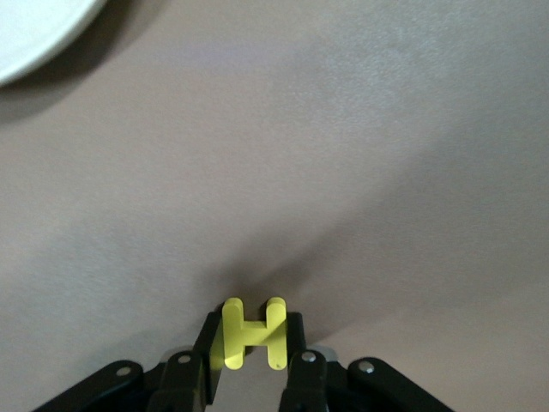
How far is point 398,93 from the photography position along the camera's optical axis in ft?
0.488

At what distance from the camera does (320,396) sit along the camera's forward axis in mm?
89

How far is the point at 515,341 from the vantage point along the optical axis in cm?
16.1

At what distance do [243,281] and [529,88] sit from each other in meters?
0.158

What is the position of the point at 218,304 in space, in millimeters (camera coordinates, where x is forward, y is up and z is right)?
(160, -47, -28)

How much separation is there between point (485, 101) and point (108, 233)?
0.606 feet

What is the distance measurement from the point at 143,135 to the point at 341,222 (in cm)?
10.0

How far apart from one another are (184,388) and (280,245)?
76mm

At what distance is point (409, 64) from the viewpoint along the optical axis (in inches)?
5.81

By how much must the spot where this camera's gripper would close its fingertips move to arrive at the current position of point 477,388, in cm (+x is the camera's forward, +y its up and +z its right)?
(0.0, -3.1, 11.1)

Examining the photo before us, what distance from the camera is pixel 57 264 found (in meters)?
0.158

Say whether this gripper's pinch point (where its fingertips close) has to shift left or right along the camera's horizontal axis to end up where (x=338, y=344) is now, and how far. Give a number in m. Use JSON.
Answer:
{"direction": "right", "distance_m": 0.041}

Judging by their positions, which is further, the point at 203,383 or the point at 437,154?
the point at 437,154

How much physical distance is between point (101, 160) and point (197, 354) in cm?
9.7

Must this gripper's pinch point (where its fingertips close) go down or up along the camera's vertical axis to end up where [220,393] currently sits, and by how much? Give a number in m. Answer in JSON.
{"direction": "down", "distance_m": 0.033}

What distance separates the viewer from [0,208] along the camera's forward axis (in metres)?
0.155

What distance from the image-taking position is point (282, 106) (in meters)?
0.150

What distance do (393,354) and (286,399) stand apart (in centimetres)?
9.5

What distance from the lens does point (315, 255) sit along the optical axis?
0.157 m

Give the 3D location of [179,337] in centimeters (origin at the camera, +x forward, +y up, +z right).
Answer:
(16.2, -6.4, -4.7)

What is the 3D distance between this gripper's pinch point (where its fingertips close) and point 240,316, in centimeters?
1.8

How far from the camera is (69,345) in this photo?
0.532 feet

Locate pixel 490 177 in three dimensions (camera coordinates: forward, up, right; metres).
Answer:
(0.153, 0.014, 0.099)
